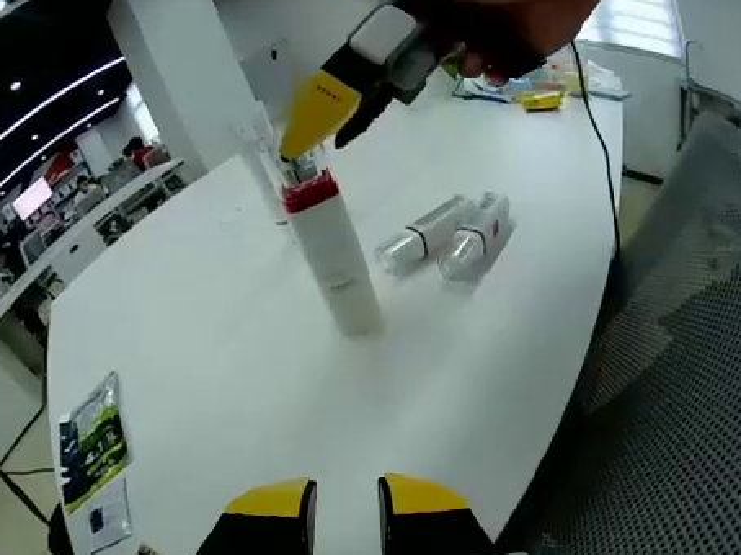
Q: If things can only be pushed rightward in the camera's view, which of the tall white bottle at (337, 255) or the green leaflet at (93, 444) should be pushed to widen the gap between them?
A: The tall white bottle.
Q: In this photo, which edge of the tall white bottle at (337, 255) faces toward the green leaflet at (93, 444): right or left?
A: Left.
